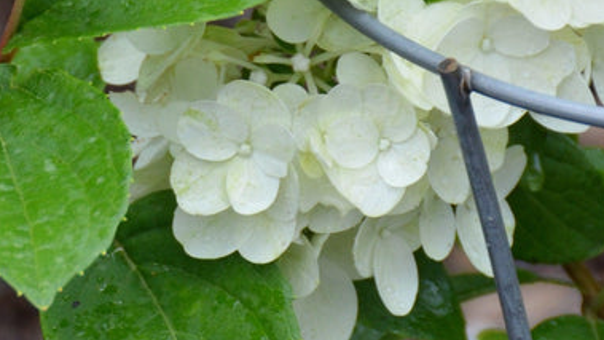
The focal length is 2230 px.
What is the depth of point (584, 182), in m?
0.547
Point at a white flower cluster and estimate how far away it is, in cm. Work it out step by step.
Location: (303, 154)
Opposite edges: (105, 42), (488, 259)
Size in pixels = sqrt((488 - 105)**2 + (259 - 42)**2) = 440 px
Actual size ~ 9.8 cm
Distance = focal length * actual size / size in pixels = 2230 * 9.8 / 440 = 49.7 cm
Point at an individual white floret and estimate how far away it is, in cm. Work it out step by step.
Location: (365, 144)
Opposite edges: (311, 98), (411, 184)
Size in pixels = sqrt((411 - 311)**2 + (184 - 98)**2) = 132 px
Actual size ~ 2.9 cm
Distance = focal length * actual size / size in pixels = 2230 * 2.9 / 132 = 49.0 cm
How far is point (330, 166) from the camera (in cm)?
48.1
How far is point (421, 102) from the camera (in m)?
0.481
